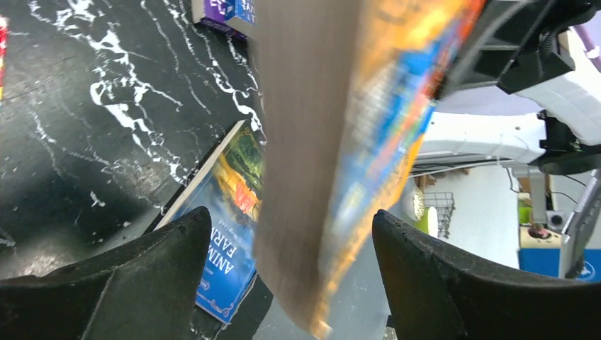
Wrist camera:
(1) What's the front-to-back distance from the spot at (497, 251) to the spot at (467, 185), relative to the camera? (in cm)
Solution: 36.4 centimeters
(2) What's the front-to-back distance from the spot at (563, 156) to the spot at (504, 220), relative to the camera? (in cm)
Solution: 208.5 centimeters
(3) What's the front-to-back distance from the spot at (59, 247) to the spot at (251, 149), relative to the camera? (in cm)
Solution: 16.5 centimeters
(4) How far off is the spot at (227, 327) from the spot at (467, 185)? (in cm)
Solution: 288.4 centimeters
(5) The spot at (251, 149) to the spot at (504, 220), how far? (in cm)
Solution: 281.3 centimeters
